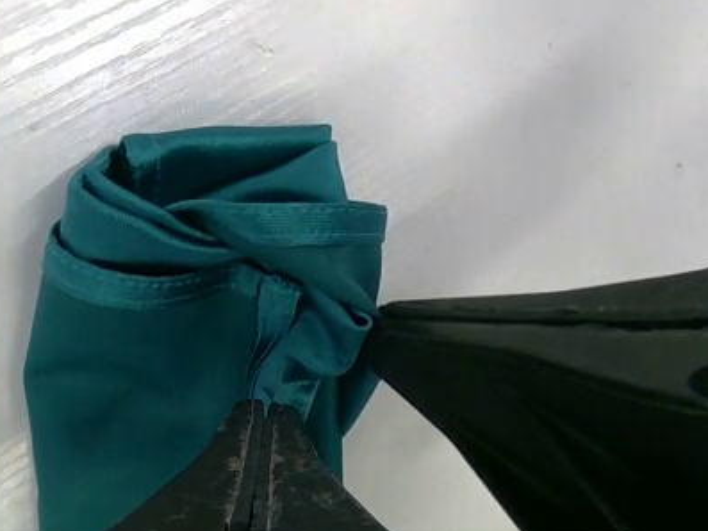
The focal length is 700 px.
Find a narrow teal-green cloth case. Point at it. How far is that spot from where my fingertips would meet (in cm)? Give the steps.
Where the fingertips would meet: at (266, 414), depth ≈ 14.9 cm
Narrow teal-green cloth case: at (211, 261), depth ≈ 15.9 cm
Ahead = object depth - fingertip depth = 15.9 - 14.9 = 1.0 cm
Right of the fingertips ≈ -1.3 cm
Down from the fingertips ≈ -3.4 cm
Straight-line distance = sqrt(ahead^2 + right^2 + down^2) = sqrt(1.0^2 + (-1.3)^2 + (-3.4)^2) = 3.8 cm
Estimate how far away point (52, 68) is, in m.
0.158
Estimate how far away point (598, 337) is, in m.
0.123
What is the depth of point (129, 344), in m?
0.163
